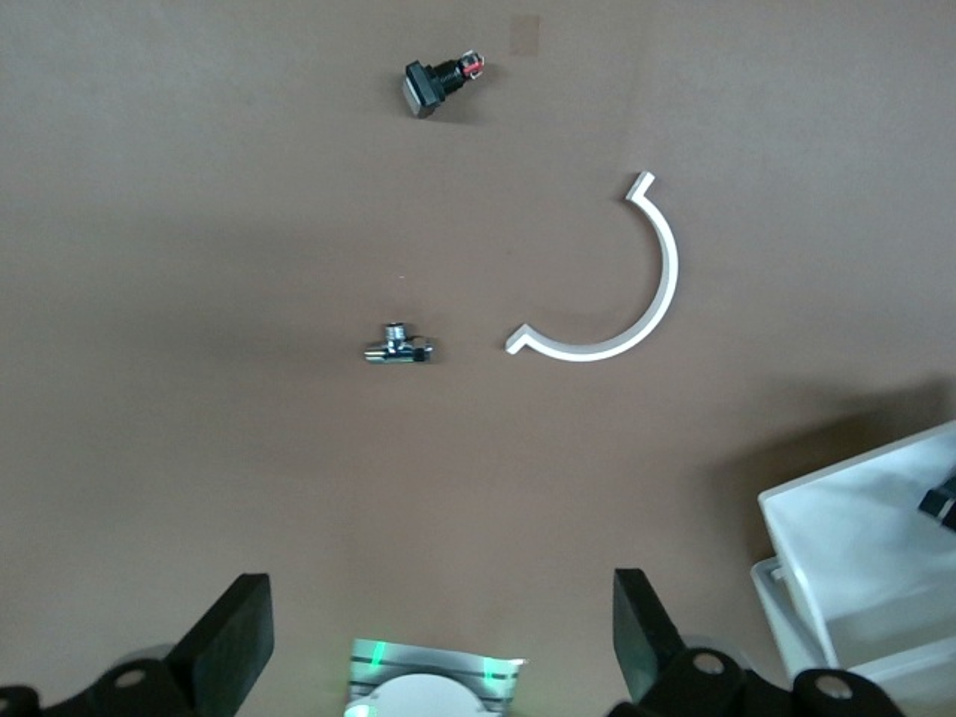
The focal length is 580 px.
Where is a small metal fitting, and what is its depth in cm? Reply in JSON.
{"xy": [399, 350], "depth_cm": 53.3}
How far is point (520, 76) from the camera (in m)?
0.470
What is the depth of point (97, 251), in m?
0.526
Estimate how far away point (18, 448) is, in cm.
59.5
